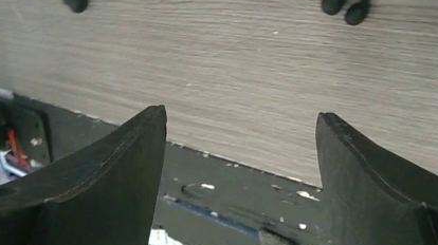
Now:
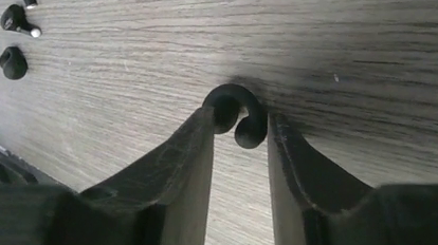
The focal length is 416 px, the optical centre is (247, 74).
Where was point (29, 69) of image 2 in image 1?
[89, 6]
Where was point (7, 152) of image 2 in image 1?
[13, 94]
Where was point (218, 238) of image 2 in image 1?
[261, 130]
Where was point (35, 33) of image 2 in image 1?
out of view
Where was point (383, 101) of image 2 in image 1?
[416, 9]
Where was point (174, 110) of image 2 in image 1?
[251, 28]
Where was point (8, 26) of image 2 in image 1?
out of view
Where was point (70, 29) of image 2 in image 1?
out of view
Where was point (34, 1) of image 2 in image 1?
out of view
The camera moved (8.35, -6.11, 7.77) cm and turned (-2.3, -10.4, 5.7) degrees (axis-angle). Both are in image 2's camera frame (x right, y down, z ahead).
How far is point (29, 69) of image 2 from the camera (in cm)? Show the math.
Same point in image 1: (89, 6)
Lens distortion: small
Without the rotation = (89, 6) rotated by (2.3, 10.4, -5.7) degrees = (163, 4)
Parallax in x = 163 - 29 = 134 px
Pixels from centre = 163 - 247 = -84 px
Depth = (focal length · move right - pixels from centre · move ahead) / parallax = (416 · 8.35 - (-84) · 7.77) / 134 = (3473.6 - (-652.68)) / 134 = 4126.28 / 134 = 30.8 cm
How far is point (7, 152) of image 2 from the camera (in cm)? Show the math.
Same point in image 1: (13, 94)
Lens distortion: small
Without the rotation = (13, 94) rotated by (2.3, 10.4, -5.7) degrees = (106, 94)
Parallax in x = 106 - 7 = 99 px
Pixels from centre = 106 - 247 = -141 px
Depth = (focal length · move right - pixels from centre · move ahead) / parallax = (416 · 8.35 - (-141) · 7.77) / 99 = (3473.6 - (-1095.57)) / 99 = 4569.17 / 99 = 46.2 cm
